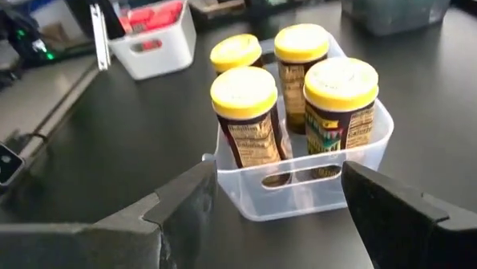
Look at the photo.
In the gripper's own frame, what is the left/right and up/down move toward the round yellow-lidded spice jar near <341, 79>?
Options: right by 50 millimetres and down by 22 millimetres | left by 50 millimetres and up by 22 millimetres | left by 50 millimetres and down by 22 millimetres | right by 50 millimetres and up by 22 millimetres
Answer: right by 50 millimetres and up by 22 millimetres
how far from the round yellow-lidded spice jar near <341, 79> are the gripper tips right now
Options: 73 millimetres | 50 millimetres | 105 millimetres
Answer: 105 millimetres
